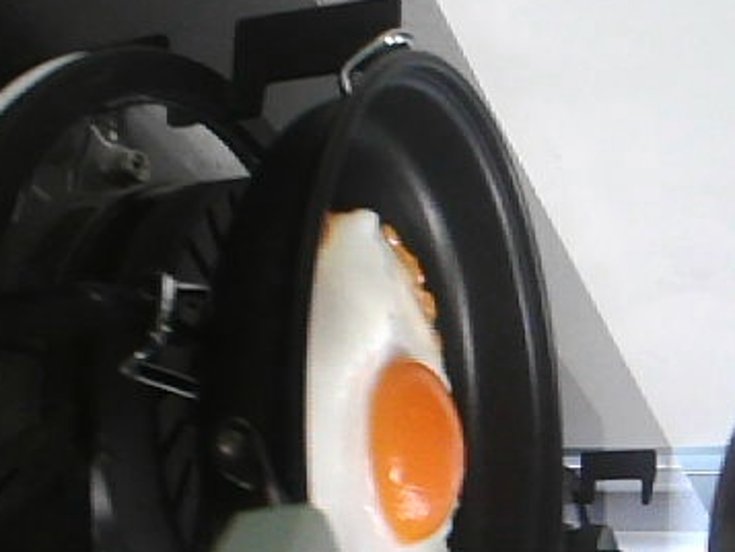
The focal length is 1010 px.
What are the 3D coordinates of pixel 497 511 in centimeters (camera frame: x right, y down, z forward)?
(3.7, 6.7, 28.6)

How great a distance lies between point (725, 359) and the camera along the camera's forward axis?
964mm

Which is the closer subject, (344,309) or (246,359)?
(246,359)

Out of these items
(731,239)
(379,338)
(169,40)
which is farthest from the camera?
(731,239)

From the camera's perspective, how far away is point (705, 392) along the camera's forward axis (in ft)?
3.469

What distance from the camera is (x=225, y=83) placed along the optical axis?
0.928 feet

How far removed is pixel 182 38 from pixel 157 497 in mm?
143

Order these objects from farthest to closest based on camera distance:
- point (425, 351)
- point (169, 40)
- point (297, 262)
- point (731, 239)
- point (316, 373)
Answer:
point (731, 239) → point (169, 40) → point (425, 351) → point (316, 373) → point (297, 262)

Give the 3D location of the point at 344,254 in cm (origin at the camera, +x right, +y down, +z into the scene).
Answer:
(-0.5, -0.4, 20.6)

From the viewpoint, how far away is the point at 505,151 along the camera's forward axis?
0.271m

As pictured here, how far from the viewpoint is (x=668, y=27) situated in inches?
20.79

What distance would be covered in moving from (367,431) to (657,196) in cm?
52.8

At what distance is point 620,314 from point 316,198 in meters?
0.754

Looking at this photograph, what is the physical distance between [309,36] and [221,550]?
194 mm

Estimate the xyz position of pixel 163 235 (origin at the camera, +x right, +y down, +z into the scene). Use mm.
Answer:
(-45, -9, 230)

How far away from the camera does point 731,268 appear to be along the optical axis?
78.1 centimetres

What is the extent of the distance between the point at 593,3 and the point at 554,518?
315 millimetres

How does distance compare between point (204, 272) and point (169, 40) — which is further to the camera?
point (169, 40)

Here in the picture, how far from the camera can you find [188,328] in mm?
174

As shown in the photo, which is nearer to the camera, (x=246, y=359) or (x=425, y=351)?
(x=246, y=359)

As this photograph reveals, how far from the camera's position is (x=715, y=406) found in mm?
1096

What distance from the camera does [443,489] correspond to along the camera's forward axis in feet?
0.768

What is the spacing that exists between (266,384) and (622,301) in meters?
0.732
